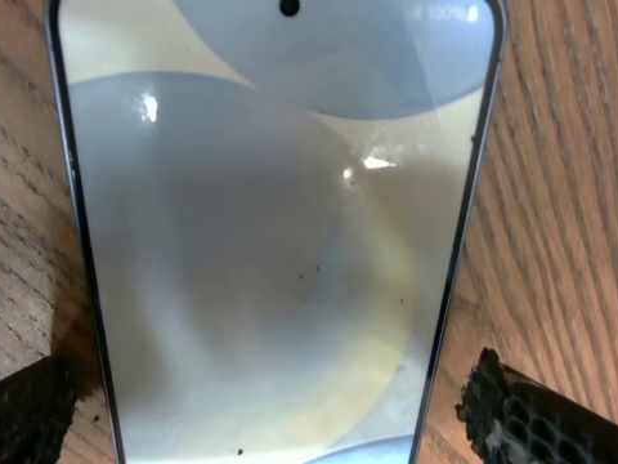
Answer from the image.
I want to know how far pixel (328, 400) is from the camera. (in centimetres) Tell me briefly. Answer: 10.0 centimetres, roughly.
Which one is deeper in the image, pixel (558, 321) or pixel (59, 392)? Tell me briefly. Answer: Pixel (558, 321) sits farther back.
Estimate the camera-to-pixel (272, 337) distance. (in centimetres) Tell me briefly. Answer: Maybe 8.9 centimetres.
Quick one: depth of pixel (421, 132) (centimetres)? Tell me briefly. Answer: 7.8 centimetres from the camera.
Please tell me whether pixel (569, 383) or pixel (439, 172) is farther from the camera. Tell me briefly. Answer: Pixel (569, 383), I'd say.
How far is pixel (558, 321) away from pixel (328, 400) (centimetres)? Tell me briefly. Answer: Just about 6.8 centimetres.
